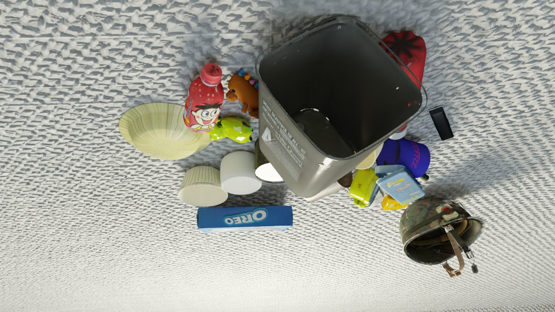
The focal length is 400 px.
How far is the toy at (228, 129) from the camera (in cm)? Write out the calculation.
Edge pixels: (208, 132), (251, 136)
Real span ≈ 8.6 cm
Apparent span = √((251 - 208)² + (136 - 132)²) = 43 px
Distance from the camera = focal length · real span / apparent span = 400 · 8.6 / 43 = 80.0 cm
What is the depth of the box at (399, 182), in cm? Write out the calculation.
Edge pixels: (377, 165), (410, 202)
Real span ≈ 10.8 cm
Apparent span = √((410 - 377)² + (202 - 165)²) = 50 px
Distance from the camera = focal length · real span / apparent span = 400 · 10.8 / 50 = 86.4 cm
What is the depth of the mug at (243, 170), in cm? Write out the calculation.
Edge pixels: (240, 151), (240, 195)
Real span ≈ 10.0 cm
Apparent span = 195 - 151 = 44 px
Distance from the camera = focal length · real span / apparent span = 400 · 10.0 / 44 = 90.9 cm
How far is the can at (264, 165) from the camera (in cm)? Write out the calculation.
Edge pixels: (256, 139), (283, 182)
Real span ≈ 10.9 cm
Apparent span = √((283 - 256)² + (182 - 139)²) = 51 px
Distance from the camera = focal length · real span / apparent span = 400 · 10.9 / 51 = 85.5 cm
